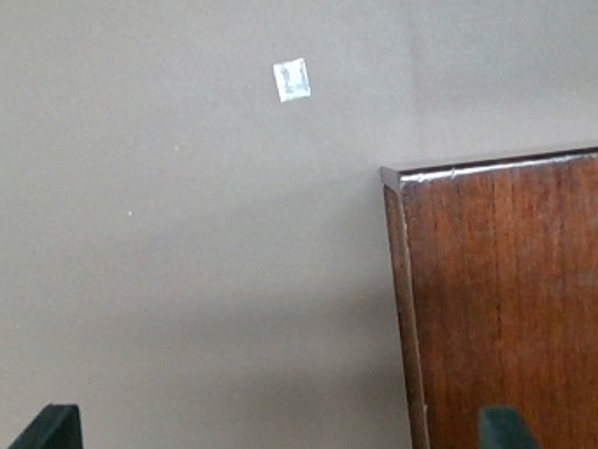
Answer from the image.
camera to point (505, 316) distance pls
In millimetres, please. ~318 mm
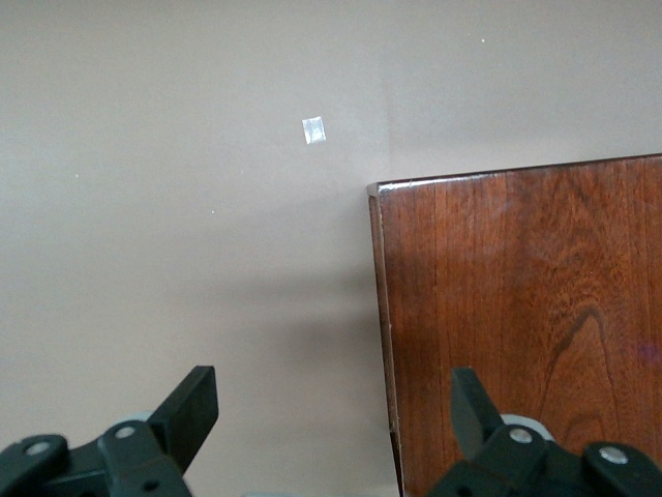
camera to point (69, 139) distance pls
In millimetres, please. ~504 mm
